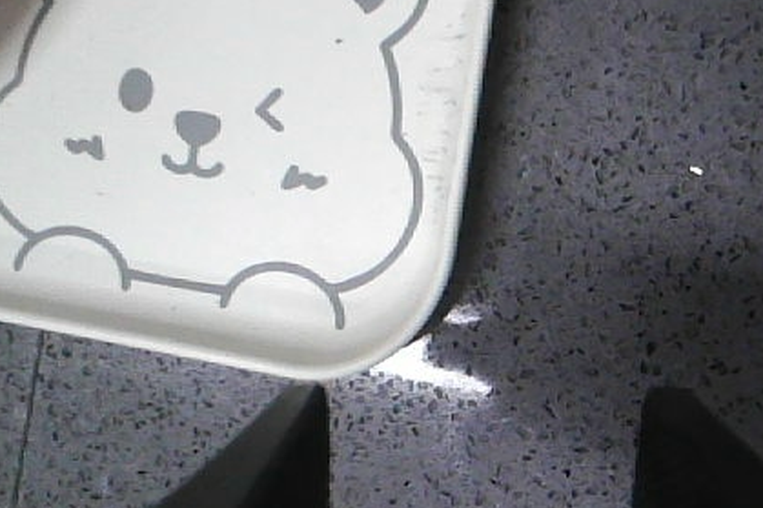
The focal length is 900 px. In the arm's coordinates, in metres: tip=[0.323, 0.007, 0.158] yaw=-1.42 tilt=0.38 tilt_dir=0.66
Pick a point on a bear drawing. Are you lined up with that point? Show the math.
Bear drawing: pixel (206, 113)
Going straight down, the gripper lands at: (552, 347)
Gap right in the picture ≈ -0.085 m
Gap up in the picture ≈ 0.051 m
Picture right, in the arm's axes = (cos(yaw), sin(yaw)) = (cos(-1.42), sin(-1.42)) = (0.150, -0.989)
Picture up, in the arm's axes = (-sin(yaw), cos(yaw)) = (0.989, 0.150)
Move = gap right · picture right + gap up · picture up = -0.085 · (0.150, -0.989) + 0.051 · (0.989, 0.150) = (0.038, 0.092) m
Target = tip + move = (0.323, 0.007) + (0.038, 0.092) = (0.361, 0.099) m
Distance to move = √(0.038² + 0.092²) = 0.100 m
Lined up (within 0.02 m)? 0.100 ≥ 0.02, so no
